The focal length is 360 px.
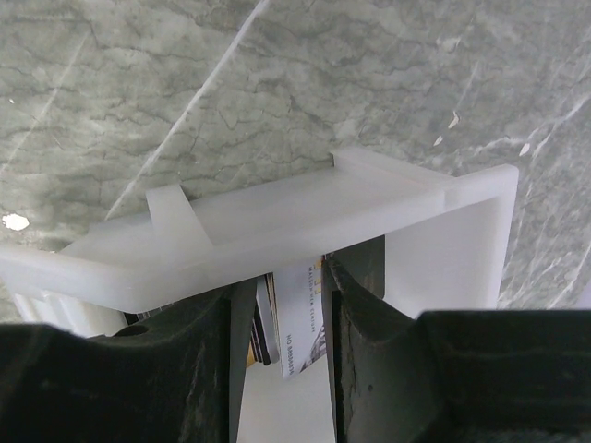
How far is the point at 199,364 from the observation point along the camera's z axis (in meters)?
0.07

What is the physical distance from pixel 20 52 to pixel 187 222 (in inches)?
3.24

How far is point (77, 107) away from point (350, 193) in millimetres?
111

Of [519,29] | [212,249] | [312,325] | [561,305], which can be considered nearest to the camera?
[212,249]

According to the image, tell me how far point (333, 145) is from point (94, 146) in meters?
0.11

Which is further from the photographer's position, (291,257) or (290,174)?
(290,174)

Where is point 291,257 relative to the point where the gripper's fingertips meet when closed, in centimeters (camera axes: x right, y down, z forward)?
(0.0, -0.6, -4.3)

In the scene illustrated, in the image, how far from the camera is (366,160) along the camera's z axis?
0.17 metres

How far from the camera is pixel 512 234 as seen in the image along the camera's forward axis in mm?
288

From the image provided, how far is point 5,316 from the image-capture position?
15.0cm

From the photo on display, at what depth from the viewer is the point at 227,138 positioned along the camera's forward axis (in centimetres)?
16.4

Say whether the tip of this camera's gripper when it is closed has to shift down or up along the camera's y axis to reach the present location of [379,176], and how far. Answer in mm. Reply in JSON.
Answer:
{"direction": "up", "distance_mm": 35}

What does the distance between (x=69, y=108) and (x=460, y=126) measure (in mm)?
206

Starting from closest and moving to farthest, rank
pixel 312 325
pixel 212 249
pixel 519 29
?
pixel 212 249 < pixel 312 325 < pixel 519 29

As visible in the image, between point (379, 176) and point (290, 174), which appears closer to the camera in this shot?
point (379, 176)

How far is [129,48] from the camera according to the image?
0.448 ft

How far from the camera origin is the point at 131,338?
6.7cm

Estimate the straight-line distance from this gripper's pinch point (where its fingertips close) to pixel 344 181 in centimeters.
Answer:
4.5

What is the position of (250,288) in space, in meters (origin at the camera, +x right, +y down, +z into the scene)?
(-0.021, 0.028, 0.145)

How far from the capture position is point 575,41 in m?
0.24

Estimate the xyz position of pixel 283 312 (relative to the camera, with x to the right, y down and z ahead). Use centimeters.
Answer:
(-0.9, 4.3, 16.8)

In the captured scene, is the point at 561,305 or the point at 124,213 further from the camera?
the point at 561,305

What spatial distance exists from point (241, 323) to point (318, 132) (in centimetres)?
10.3

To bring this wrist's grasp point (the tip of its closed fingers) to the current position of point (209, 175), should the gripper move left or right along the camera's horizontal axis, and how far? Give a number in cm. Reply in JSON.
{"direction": "left", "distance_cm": 4.0}

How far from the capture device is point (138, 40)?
137mm

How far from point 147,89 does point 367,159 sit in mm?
99

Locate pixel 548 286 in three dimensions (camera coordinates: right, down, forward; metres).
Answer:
(0.235, 0.065, 0.344)
